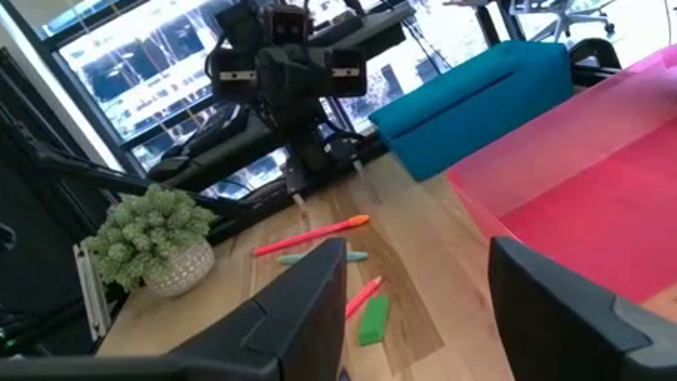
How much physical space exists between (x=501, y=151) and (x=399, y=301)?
16.6cm

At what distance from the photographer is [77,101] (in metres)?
3.379

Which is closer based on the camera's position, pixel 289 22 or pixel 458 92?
pixel 289 22

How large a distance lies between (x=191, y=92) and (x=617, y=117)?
10.936 feet

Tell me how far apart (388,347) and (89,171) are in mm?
581

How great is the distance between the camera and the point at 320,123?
2.468 ft

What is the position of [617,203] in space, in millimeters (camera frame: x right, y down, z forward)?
(233, 11, 386)

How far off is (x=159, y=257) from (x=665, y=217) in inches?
22.03

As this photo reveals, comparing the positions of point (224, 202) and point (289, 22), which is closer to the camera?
point (289, 22)

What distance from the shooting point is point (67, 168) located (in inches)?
29.25

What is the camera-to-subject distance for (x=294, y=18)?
0.621 m

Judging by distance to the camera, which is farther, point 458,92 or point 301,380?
point 458,92

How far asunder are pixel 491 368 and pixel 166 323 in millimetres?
446

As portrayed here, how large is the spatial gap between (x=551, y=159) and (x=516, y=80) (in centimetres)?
17.7

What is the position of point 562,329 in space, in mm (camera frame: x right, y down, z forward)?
(34, 21, 72)

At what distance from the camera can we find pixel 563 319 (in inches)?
2.80

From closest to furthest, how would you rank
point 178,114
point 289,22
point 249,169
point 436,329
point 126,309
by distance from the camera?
point 436,329, point 289,22, point 126,309, point 249,169, point 178,114

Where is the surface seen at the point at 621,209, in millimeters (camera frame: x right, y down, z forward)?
(232, 16, 377)

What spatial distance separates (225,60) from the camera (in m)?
0.623

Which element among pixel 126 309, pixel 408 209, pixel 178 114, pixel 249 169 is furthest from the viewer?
pixel 178 114

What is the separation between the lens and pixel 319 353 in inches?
3.08

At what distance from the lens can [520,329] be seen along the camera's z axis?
0.087m

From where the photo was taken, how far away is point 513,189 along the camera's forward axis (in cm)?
45.0
